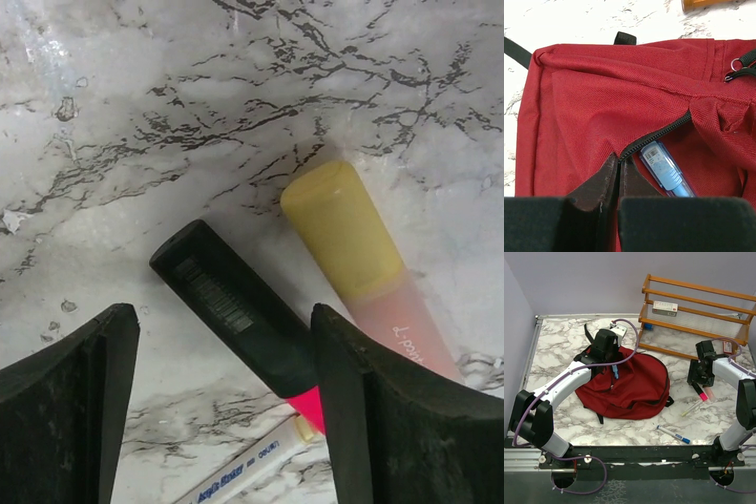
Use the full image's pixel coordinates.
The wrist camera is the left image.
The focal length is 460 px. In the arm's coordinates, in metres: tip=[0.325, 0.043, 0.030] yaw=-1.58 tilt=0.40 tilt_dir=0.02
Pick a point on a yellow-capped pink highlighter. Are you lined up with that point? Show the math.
Yellow-capped pink highlighter: pixel (364, 262)
Where the gripper would land: (223, 307)
Gap right in the image ≈ 0.044 m
Gap up in the image ≈ 0.019 m
Image right, in the arm's axes = (cos(yaw), sin(yaw)) = (cos(-1.58), sin(-1.58)) = (-0.009, -1.000)
Image up, in the arm's axes = (-sin(yaw), cos(yaw)) = (1.000, -0.009)
Move = gap right × image right + gap up × image up = 0.044 × (-0.009, -1.000) + 0.019 × (1.000, -0.009) = (0.019, -0.044) m
Goal = tip + move = (0.325, 0.043) + (0.019, -0.044) = (0.344, -0.001) m
Distance to move = √(0.019² + (-0.044)²) = 0.048 m
Lined up (within 0.02 m)? 0.048 ≥ 0.02, so no
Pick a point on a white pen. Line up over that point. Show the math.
White pen: pixel (247, 467)
Where the gripper would land: (223, 307)
Gap right in the image ≈ 0.008 m
Gap up in the image ≈ -0.092 m
Image right, in the arm's axes = (cos(yaw), sin(yaw)) = (cos(-1.58), sin(-1.58)) = (-0.009, -1.000)
Image up, in the arm's axes = (-sin(yaw), cos(yaw)) = (1.000, -0.009)
Move = gap right × image right + gap up × image up = 0.008 × (-0.009, -1.000) + (-0.092) × (1.000, -0.009) = (-0.092, -0.007) m
Goal = tip + move = (0.325, 0.043) + (-0.092, -0.007) = (0.233, 0.036) m
Distance to move = √((-0.092)² + (-0.007)²) = 0.092 m
Lined up before the move (within 0.02 m)? 0.092 ≥ 0.02, so no
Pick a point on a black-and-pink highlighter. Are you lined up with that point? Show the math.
Black-and-pink highlighter: pixel (237, 311)
Where the gripper would land: (223, 307)
Gap right in the image ≈ 0.005 m
Gap up in the image ≈ -0.001 m
Image right, in the arm's axes = (cos(yaw), sin(yaw)) = (cos(-1.58), sin(-1.58)) = (-0.009, -1.000)
Image up, in the arm's axes = (-sin(yaw), cos(yaw)) = (1.000, -0.009)
Move = gap right × image right + gap up × image up = 0.005 × (-0.009, -1.000) + (-0.001) × (1.000, -0.009) = (-0.001, -0.005) m
Goal = tip + move = (0.325, 0.043) + (-0.001, -0.005) = (0.324, 0.038) m
Distance to move = √((-0.001)² + (-0.005)²) = 0.005 m
Lined up (within 0.02 m)? 0.005 < 0.02, so yes
